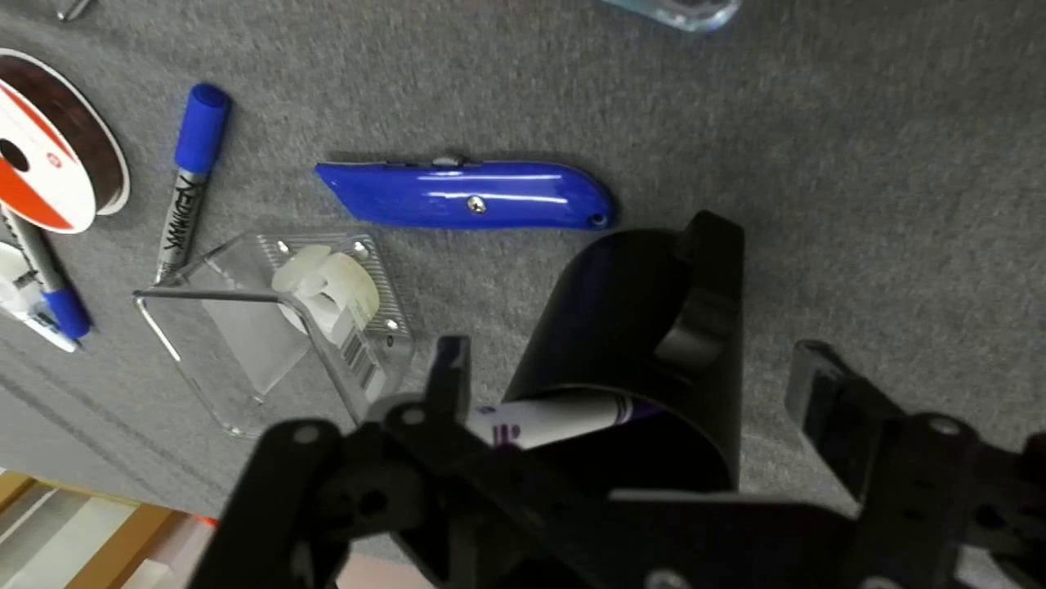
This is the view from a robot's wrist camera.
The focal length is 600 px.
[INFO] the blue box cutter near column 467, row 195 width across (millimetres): 31
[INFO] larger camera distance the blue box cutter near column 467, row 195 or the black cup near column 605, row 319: blue box cutter
